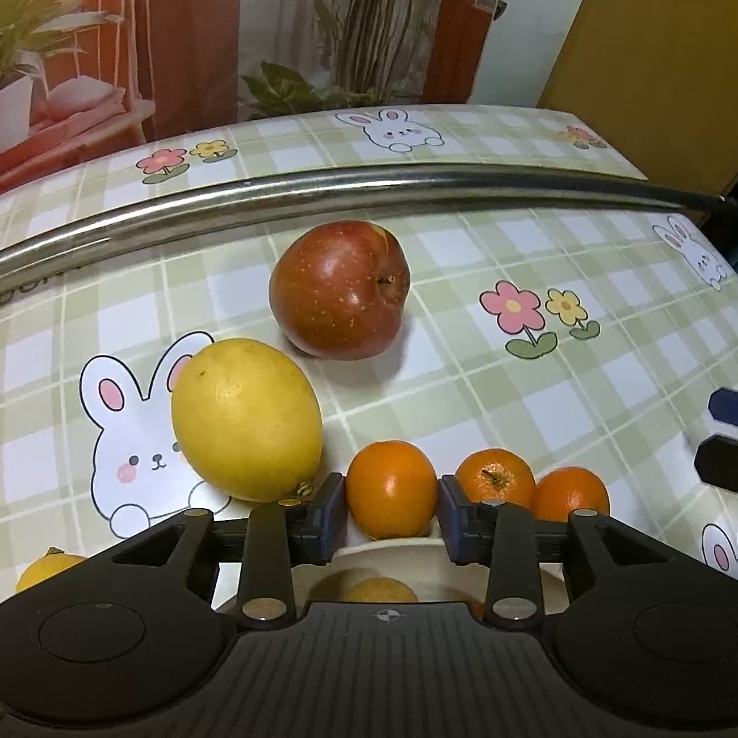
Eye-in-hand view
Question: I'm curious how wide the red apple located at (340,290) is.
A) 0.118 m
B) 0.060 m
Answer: B)

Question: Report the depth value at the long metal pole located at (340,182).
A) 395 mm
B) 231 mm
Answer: B)

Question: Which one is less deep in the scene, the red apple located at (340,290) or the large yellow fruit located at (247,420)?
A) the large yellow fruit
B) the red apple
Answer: A)

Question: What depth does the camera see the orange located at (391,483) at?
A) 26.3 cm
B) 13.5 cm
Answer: B)

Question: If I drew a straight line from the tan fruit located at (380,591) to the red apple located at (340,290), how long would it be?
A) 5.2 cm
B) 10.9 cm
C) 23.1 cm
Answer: B)

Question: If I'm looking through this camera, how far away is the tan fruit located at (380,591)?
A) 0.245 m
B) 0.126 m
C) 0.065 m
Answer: B)

